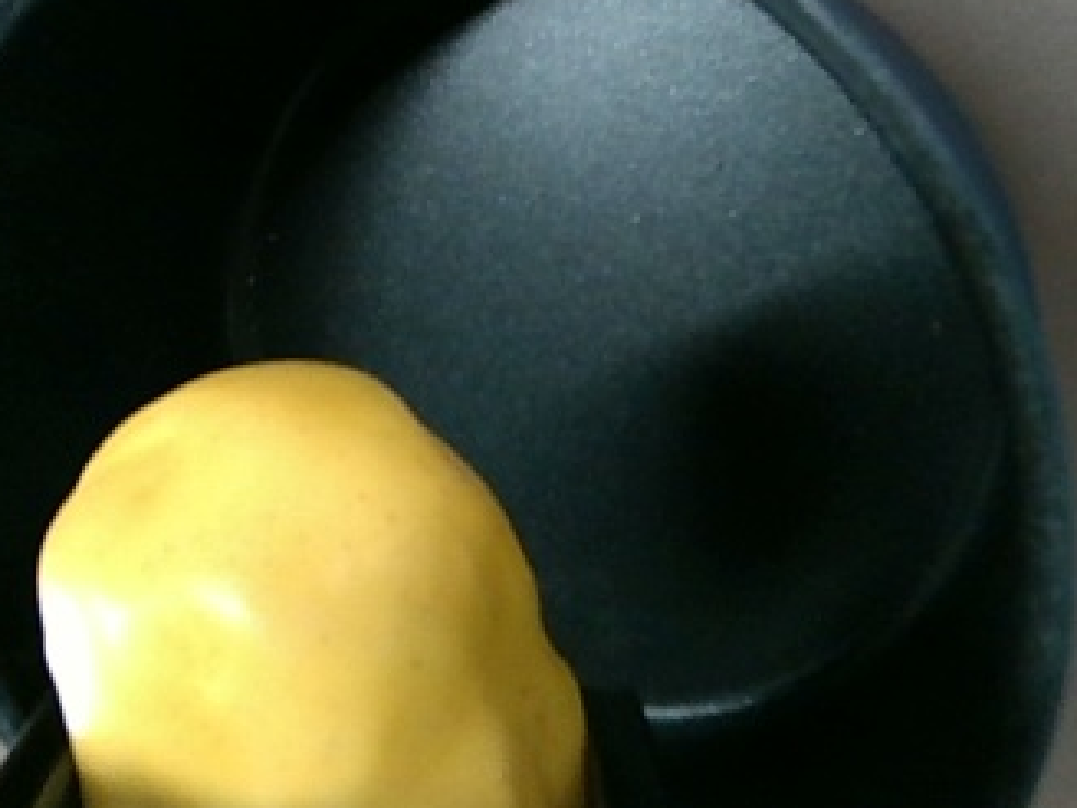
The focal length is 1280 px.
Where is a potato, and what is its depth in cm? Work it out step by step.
Position in the image: (320, 704)
Opposite edges: (81, 785), (571, 675)
Size in the image = √((571 − 81)² + (785 − 675)²) = 502 px
Actual size ≈ 5.4 cm
Distance = focal length × actual size ÷ size in the image = 1280 × 5.4 ÷ 502 = 13.8 cm
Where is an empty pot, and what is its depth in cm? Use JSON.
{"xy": [628, 346], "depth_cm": 23.5}
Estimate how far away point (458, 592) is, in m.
0.132
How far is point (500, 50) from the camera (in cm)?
23.5
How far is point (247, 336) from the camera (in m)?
0.269
